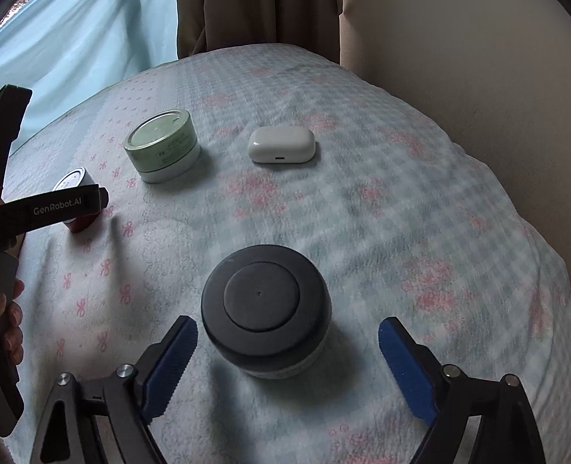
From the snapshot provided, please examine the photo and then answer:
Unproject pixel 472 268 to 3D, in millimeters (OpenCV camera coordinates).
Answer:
(134, 22, 136)

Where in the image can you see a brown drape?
[254, 17]

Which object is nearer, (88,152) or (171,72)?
(88,152)

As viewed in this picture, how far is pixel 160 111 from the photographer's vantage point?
0.29 metres

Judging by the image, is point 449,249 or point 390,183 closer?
point 449,249

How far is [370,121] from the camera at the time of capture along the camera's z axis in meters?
0.24

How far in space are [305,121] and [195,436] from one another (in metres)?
0.28

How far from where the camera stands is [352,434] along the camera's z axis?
8.4 cm

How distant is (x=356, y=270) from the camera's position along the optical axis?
0.14 meters

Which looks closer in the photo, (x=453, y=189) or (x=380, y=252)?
(x=380, y=252)

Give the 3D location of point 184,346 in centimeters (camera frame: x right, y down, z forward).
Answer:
(-4.4, 4.9, 9.1)

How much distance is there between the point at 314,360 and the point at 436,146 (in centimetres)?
25.0

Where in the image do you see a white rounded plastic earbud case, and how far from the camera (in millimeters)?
(281, 144), 194 millimeters

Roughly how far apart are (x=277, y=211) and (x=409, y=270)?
9.7 cm

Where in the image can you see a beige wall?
[464, 61]

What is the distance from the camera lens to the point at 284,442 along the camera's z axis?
8.4 centimetres

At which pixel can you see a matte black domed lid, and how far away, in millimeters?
(264, 303), 90 millimeters

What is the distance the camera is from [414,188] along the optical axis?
0.592 feet

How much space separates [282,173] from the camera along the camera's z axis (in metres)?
0.20

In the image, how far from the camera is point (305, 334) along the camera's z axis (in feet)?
0.27
